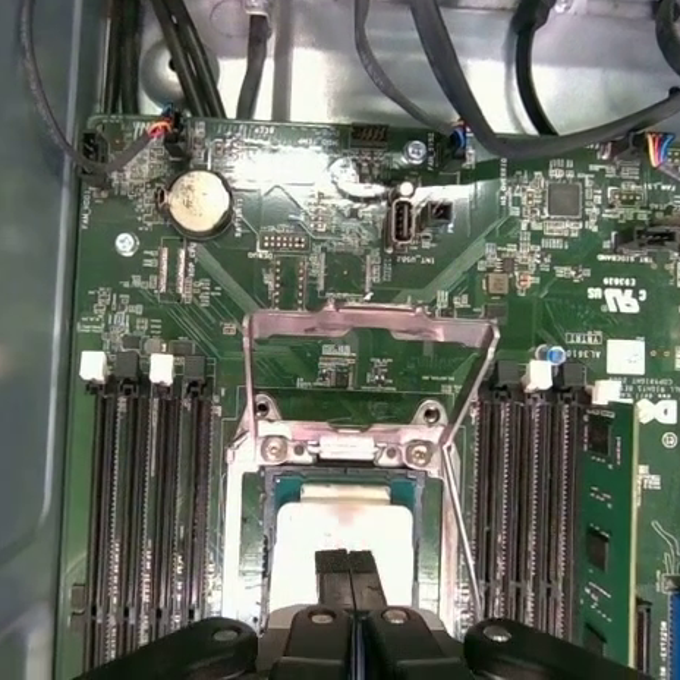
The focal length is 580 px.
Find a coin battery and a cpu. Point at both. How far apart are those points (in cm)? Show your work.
Coin battery: pixel (198, 205), depth ≈ 18.7 cm
Cpu: pixel (337, 513), depth ≈ 18.1 cm
Gap across the image ≈ 10.7 cm
Depth gap = 18.7 - 18.1 = 0.6 cm
Straight-line distance = sqrt(gap across the image^2 + depth gap^2) = sqrt(10.7^2 + 0.6^2) = 10.7 cm
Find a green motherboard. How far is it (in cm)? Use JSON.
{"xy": [551, 315], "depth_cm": 19.5}
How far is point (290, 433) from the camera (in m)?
0.186
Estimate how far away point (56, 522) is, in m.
0.183
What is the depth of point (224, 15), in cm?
21.4
